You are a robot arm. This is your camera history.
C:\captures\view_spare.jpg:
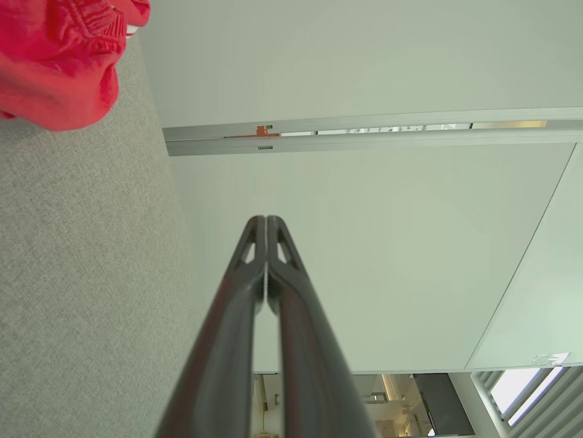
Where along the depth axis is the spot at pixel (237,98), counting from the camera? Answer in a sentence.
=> The depth of the spot at pixel (237,98) is 0.642 m.
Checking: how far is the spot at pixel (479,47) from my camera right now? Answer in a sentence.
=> Along the camera's viewing axis, the spot at pixel (479,47) is 0.612 m out.
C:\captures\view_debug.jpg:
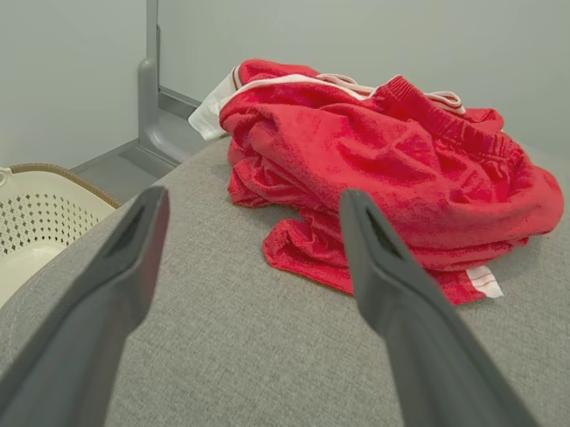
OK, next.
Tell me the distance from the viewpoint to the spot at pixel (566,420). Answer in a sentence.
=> The z-distance from the camera to the spot at pixel (566,420) is 0.229 m.
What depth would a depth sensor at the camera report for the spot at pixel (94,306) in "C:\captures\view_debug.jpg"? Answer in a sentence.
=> The spot at pixel (94,306) in "C:\captures\view_debug.jpg" lies at roughly 0.072 m from the camera.
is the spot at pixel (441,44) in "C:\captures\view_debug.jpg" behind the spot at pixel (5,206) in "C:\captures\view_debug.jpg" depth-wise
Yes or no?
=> Yes
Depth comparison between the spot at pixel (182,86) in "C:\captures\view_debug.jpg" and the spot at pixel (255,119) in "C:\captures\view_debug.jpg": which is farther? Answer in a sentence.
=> As for the spot at pixel (182,86) in "C:\captures\view_debug.jpg" and the spot at pixel (255,119) in "C:\captures\view_debug.jpg", the farther away is the spot at pixel (182,86) in "C:\captures\view_debug.jpg".
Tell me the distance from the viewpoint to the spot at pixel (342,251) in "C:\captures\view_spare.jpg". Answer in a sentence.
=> The camera sees the spot at pixel (342,251) in "C:\captures\view_spare.jpg" at a depth of 0.879 m.
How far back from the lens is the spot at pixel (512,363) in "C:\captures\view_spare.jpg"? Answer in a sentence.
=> The distance from the camera to the spot at pixel (512,363) in "C:\captures\view_spare.jpg" is 1.172 m.
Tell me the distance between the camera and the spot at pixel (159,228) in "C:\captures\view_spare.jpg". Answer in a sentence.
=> From the lens, the spot at pixel (159,228) in "C:\captures\view_spare.jpg" is about 0.320 m away.
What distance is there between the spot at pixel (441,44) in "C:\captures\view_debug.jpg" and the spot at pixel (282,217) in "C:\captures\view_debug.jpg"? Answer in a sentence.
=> Measured point to point, the spot at pixel (441,44) in "C:\captures\view_debug.jpg" and the spot at pixel (282,217) in "C:\captures\view_debug.jpg" are 0.601 m apart.
